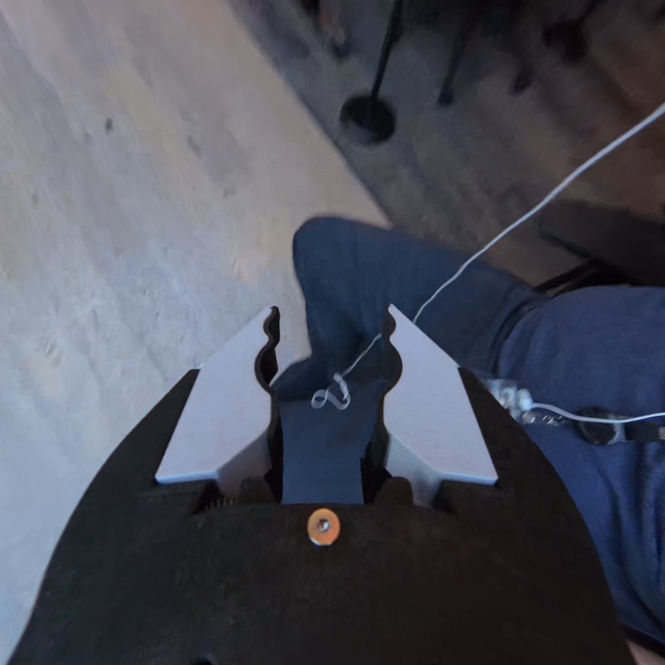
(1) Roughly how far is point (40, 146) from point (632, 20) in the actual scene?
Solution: 2947 millimetres
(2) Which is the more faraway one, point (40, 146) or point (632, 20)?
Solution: point (632, 20)
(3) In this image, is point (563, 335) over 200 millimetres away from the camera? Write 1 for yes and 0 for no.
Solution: 1
